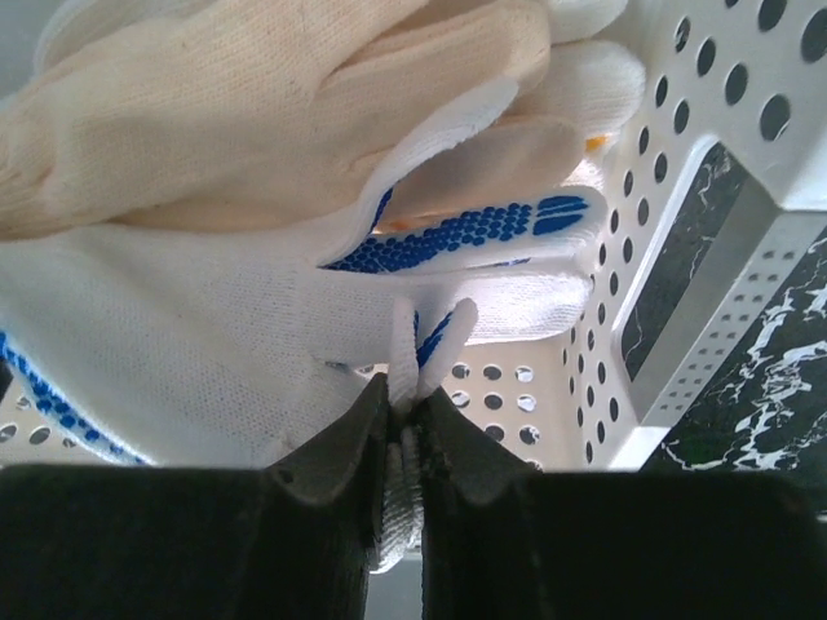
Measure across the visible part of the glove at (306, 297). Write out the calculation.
Real size ~ 17.2 cm
Endpoints: (31, 389), (601, 200)
Size in pixels = sqrt((601 - 31)**2 + (389 - 200)**2) = 601 px
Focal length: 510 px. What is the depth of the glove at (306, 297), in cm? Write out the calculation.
Distance = focal length * real size / size in pixels = 510 * 17.2 / 601 = 14.6 cm
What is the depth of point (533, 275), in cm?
14.3
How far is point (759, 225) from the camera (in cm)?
10.3
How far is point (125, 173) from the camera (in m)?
0.143
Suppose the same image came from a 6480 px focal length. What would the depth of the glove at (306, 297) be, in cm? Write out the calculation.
Distance = focal length * real size / size in pixels = 6480 * 17.2 / 601 = 185.5 cm
